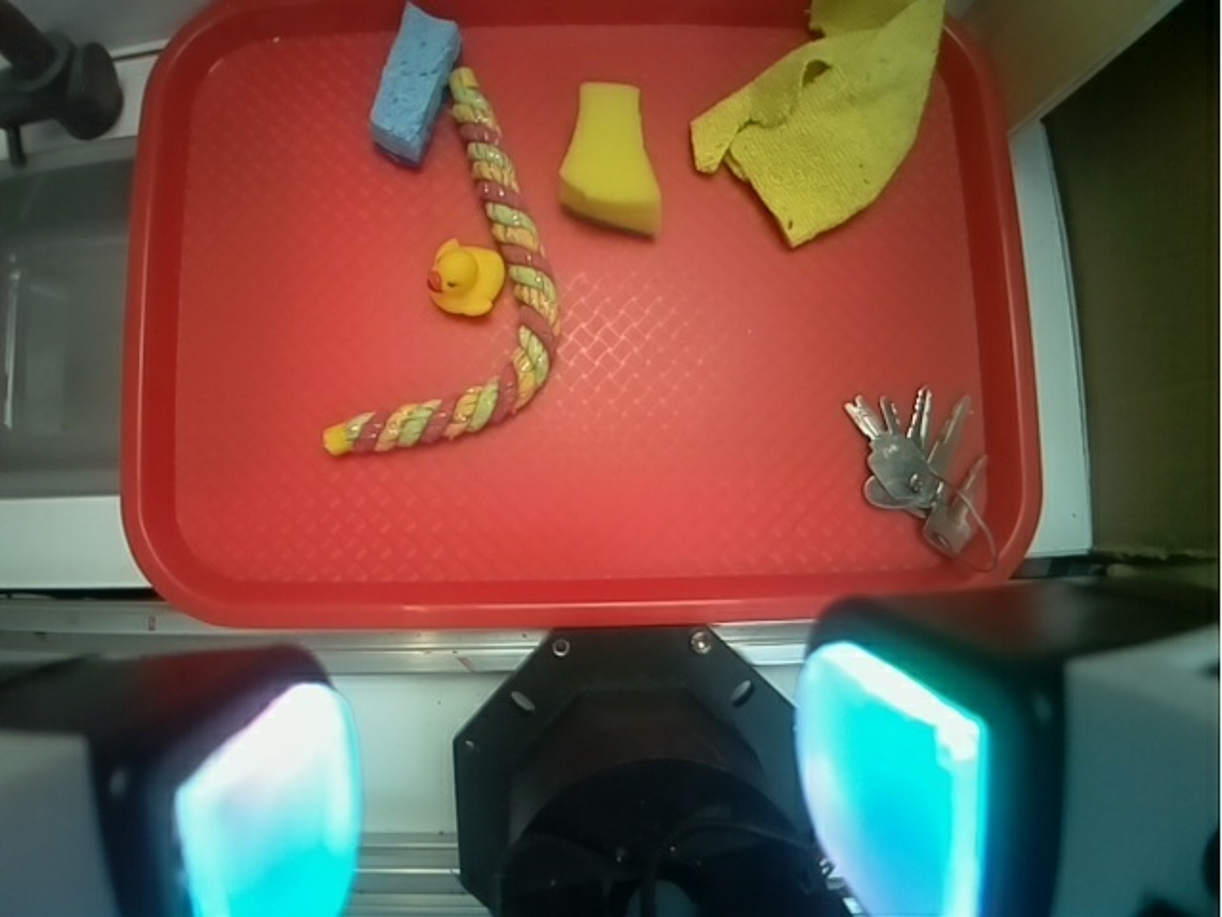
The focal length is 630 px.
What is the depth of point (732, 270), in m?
0.293
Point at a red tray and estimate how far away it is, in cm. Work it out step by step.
Pixel: (268, 554)
Edges: (128, 313), (1024, 313)
Apparent size = 1024 − 128 = 896 px
Real size ≈ 40.7 cm
Distance from the camera = focal length × real size ÷ apparent size = 630 × 40.7 ÷ 896 = 28.6 cm
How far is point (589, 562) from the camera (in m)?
0.285
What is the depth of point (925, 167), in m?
0.298
